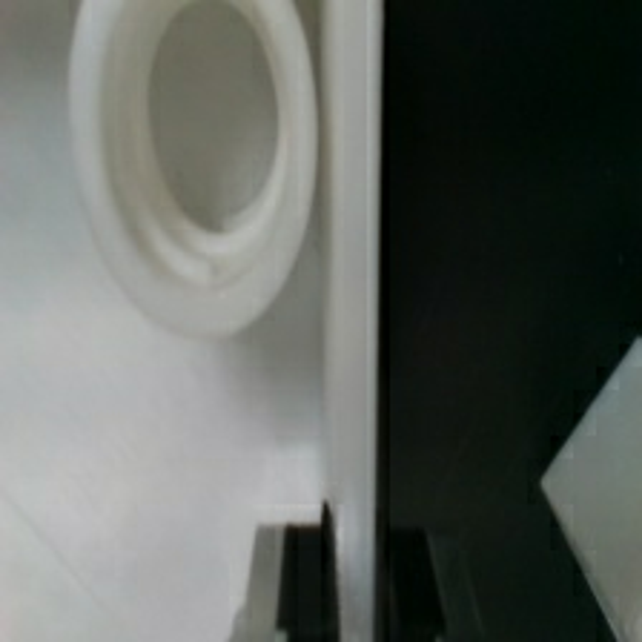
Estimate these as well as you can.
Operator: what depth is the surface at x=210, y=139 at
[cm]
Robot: 9.9 cm
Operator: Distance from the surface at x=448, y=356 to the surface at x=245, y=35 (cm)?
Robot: 6.0 cm
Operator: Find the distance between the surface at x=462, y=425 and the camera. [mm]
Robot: 109 mm
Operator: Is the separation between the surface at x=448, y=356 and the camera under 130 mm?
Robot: yes
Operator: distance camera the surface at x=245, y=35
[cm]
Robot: 9.6 cm
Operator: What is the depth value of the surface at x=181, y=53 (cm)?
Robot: 9.6 cm
